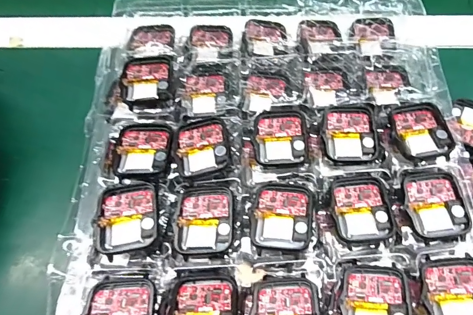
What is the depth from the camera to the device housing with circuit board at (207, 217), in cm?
22.4
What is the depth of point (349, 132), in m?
0.240
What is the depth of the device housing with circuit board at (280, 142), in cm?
24.8
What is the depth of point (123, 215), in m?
0.213
